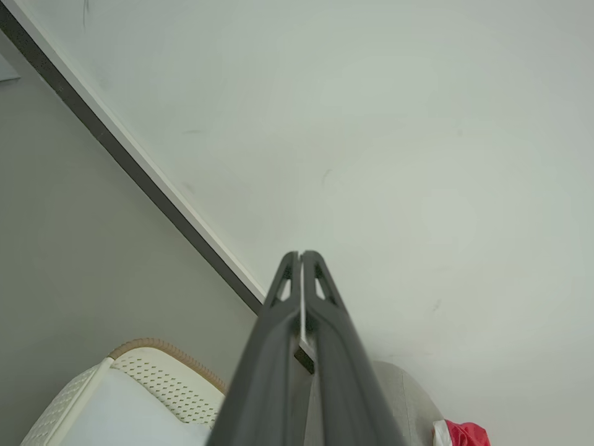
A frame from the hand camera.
<question>What's the as-the-crow-flies distance from the point at (477, 95) to the point at (293, 230)?
a: 824 millimetres
b: 418 millimetres</question>
<answer>b: 418 millimetres</answer>
<question>What's the as-the-crow-flies distance from the point at (145, 40) to the point at (82, 25)?
a: 191 millimetres
b: 120 millimetres</question>
<answer>b: 120 millimetres</answer>
<question>What's the as-the-crow-flies distance from the point at (378, 249) to the point at (8, 260)?
a: 3845 millimetres
b: 648 millimetres
c: 2124 millimetres
d: 1173 millimetres</question>
<answer>b: 648 millimetres</answer>
<question>Does the point at (8, 260) appear closer to the camera than the point at (145, 40) in this picture?
a: No
b: Yes</question>
<answer>b: Yes</answer>
<question>Work out how far the point at (293, 230) is from the camera's viewpoint.
a: 6535 millimetres
b: 680 millimetres
c: 1446 millimetres
d: 3074 millimetres</question>
<answer>b: 680 millimetres</answer>
<question>Depth reading at the point at (82, 25)?
a: 791 millimetres
b: 525 millimetres</question>
<answer>b: 525 millimetres</answer>
